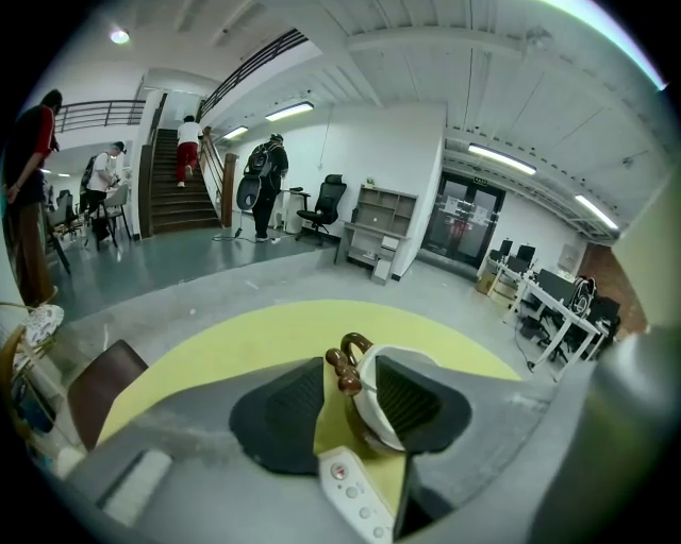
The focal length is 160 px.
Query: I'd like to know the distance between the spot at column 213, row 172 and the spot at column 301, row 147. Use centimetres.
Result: 192.1
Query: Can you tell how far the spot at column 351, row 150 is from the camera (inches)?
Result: 87.2
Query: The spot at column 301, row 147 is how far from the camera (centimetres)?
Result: 261.9
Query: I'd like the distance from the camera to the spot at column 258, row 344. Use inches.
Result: 8.3
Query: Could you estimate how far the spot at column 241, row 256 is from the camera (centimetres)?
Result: 148.2
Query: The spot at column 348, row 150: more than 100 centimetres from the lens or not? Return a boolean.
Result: True
